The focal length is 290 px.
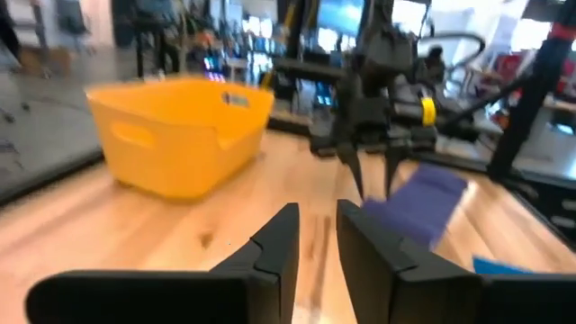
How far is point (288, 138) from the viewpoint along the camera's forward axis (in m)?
0.63

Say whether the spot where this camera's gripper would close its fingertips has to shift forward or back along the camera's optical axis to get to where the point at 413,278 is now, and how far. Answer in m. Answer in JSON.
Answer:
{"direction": "back", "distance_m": 0.055}

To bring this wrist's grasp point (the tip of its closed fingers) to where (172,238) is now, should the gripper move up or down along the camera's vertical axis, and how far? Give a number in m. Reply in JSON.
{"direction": "down", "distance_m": 0.060}

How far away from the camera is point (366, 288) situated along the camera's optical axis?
0.07 meters

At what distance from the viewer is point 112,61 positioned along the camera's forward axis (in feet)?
13.26

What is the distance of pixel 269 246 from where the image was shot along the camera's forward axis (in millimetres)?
69

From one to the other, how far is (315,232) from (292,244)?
29.8cm

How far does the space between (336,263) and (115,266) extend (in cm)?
21.9

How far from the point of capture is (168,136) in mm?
340

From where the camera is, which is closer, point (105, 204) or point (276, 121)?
point (105, 204)

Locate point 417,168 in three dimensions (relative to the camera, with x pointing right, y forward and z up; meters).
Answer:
(0.258, 0.593, -0.008)

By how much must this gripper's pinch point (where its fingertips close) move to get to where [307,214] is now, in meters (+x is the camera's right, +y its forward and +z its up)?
(0.013, 0.283, -0.048)

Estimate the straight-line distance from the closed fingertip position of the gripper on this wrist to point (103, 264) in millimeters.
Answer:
253

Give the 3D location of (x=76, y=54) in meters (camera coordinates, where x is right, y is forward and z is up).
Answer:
(-2.921, 3.945, 1.510)

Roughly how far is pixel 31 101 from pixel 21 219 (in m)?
3.03

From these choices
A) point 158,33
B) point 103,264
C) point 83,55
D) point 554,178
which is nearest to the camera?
point 103,264

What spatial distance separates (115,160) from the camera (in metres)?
0.38

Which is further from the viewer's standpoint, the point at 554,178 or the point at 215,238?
the point at 554,178

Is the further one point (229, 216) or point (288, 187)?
point (288, 187)

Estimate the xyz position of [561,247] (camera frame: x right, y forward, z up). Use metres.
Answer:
(0.395, 0.421, -0.120)

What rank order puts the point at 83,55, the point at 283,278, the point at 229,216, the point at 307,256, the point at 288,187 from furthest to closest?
the point at 83,55 > the point at 288,187 > the point at 229,216 > the point at 307,256 > the point at 283,278

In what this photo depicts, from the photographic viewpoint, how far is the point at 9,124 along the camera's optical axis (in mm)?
2072

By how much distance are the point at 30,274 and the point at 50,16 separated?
4.49 metres

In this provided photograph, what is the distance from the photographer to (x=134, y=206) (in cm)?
34.7

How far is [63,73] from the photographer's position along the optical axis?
3.34m

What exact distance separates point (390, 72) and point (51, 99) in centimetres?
325.1

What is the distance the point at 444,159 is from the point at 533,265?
306 millimetres
